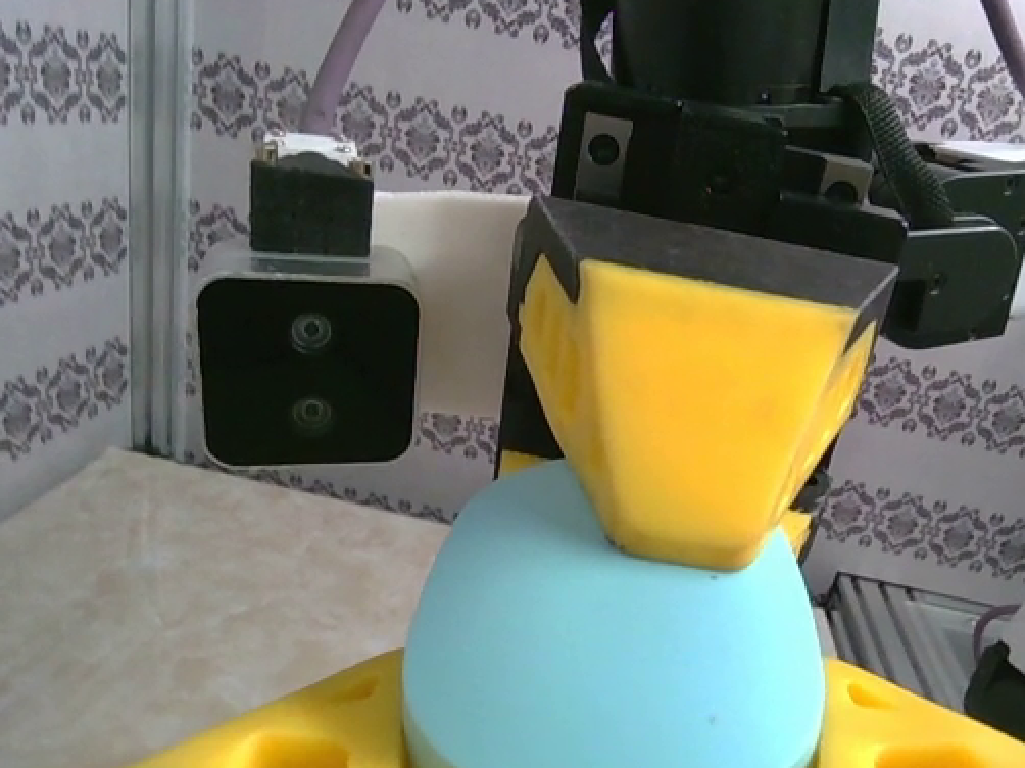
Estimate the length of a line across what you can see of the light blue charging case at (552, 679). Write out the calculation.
Actual span ≈ 3.8 cm
Endpoints: (403, 679), (823, 679)
Apparent span = 823 − 403 = 420 px
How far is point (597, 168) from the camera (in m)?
0.153
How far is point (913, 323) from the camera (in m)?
0.237
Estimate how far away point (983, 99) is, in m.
0.664
